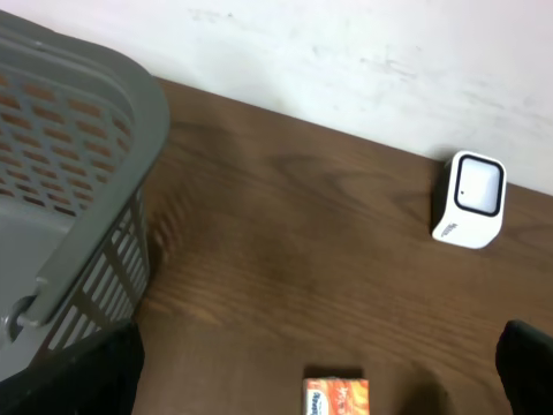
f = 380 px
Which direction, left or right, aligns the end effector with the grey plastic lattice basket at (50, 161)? Left.
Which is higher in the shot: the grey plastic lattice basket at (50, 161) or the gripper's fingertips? The grey plastic lattice basket at (50, 161).
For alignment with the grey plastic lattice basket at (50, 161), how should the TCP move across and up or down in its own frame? 26.0 cm to the left, then 4.6 cm down.
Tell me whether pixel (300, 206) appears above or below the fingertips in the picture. Above.
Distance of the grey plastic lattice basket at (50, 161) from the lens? 36.1 cm.
